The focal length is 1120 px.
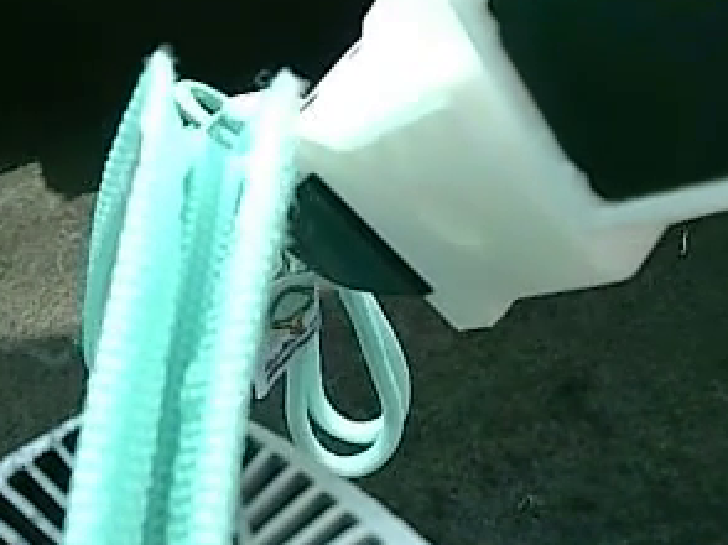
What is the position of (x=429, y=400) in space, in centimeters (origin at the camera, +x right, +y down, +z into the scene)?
(2.2, 4.3, 38.5)

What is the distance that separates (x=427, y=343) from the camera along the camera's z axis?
40.3cm

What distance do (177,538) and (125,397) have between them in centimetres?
1.4

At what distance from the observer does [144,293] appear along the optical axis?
0.348ft

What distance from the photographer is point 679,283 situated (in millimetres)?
416

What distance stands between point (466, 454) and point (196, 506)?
27.7 centimetres

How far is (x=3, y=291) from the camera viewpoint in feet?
1.422

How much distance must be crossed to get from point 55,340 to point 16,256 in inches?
2.10

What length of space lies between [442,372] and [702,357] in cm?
8.6

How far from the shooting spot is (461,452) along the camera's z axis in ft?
1.218

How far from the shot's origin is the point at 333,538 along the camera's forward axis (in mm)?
104

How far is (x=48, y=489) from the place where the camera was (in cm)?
10.8

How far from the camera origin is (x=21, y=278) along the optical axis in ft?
1.434

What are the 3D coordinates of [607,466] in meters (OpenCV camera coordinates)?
(0.076, 0.061, 0.364)

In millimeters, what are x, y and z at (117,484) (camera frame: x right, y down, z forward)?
(-22, 19, 98)

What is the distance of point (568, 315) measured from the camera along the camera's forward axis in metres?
0.406
